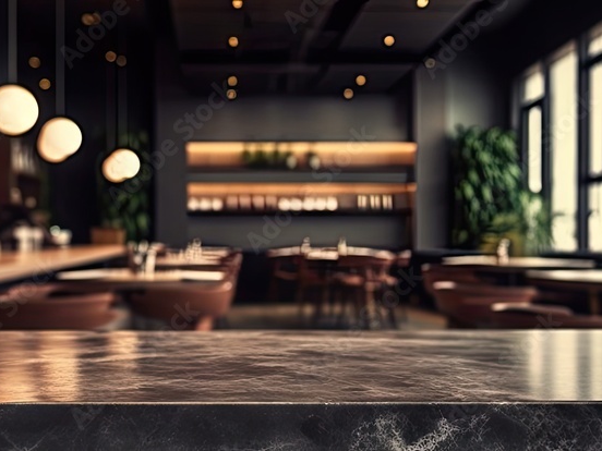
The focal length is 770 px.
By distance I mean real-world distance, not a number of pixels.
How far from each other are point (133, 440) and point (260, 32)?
739cm

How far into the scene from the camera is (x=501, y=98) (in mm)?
11001

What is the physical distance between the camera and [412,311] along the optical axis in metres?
9.65

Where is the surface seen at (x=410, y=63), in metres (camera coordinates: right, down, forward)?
(1.24, -1.84, 8.92)

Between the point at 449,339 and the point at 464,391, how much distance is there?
42 cm

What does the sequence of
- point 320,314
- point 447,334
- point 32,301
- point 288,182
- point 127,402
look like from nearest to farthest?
point 127,402 → point 447,334 → point 32,301 → point 320,314 → point 288,182

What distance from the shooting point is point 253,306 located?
32.5ft

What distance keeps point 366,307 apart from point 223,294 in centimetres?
480

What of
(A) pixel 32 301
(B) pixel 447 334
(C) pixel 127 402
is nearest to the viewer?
(C) pixel 127 402

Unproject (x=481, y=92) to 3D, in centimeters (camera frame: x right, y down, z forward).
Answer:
(250, -186, 1102)

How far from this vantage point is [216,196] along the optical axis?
1074 centimetres

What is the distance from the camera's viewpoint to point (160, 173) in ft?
33.9

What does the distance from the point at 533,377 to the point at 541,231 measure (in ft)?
29.0

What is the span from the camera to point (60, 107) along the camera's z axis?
10473 mm

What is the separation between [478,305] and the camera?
334cm

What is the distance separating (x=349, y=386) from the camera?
84cm

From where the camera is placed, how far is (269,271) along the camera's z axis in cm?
1041

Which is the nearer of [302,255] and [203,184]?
[302,255]

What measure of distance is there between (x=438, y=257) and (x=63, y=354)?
29.7ft

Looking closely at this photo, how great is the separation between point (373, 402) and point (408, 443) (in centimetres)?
5

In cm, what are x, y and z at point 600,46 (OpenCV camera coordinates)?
(327, -197, 879)

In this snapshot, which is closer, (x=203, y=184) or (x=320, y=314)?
(x=320, y=314)
